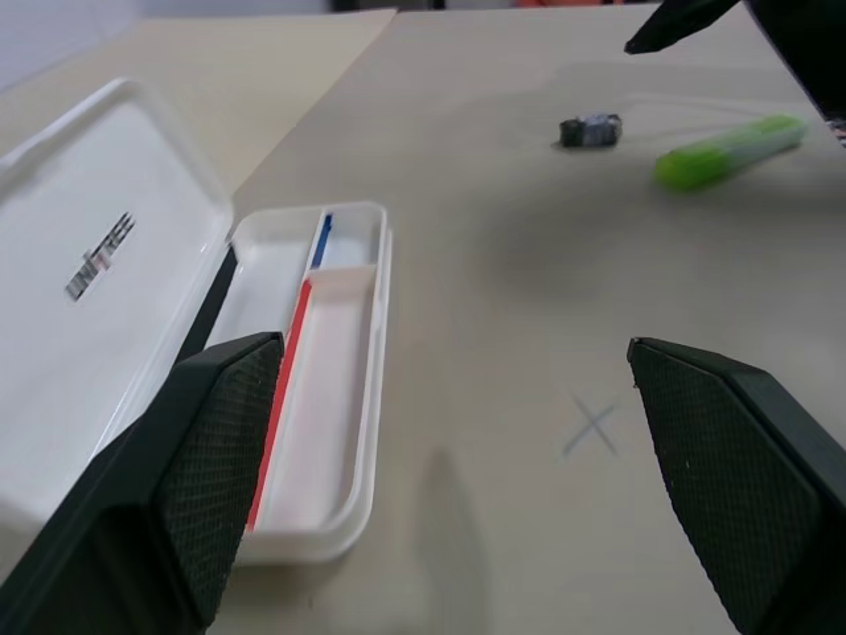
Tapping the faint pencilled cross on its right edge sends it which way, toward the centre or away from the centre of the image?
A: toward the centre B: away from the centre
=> A
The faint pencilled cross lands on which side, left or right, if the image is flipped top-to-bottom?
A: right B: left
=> A
